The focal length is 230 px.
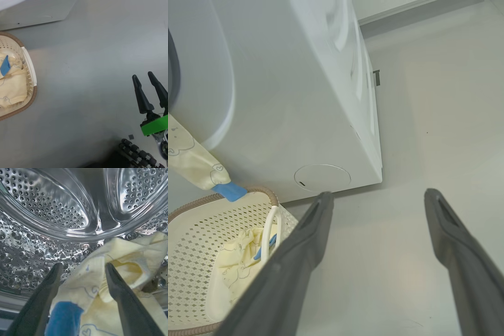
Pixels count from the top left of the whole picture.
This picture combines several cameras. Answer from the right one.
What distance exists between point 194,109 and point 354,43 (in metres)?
0.33

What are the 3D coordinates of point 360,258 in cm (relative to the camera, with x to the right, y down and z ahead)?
(4.6, 17.2, 43.5)

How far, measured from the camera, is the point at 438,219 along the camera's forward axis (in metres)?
0.08

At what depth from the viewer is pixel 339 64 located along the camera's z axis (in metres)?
0.34

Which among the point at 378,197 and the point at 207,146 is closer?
the point at 207,146

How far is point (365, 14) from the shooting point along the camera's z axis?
754 mm

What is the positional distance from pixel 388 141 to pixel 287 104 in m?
0.31

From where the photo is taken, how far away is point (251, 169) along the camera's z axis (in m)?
0.44

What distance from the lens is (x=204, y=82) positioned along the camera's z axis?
32.1 cm

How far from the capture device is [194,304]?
518mm

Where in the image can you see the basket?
[188,229]

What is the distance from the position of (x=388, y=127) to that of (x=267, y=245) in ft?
1.29

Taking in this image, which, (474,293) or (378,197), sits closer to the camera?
(474,293)

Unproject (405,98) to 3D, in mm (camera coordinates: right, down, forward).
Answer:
(192, -198, 619)

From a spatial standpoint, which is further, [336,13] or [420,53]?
[420,53]

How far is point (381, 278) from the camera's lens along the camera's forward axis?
15.79 inches

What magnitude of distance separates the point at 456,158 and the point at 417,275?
251 mm

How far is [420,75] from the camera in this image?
64.1 centimetres
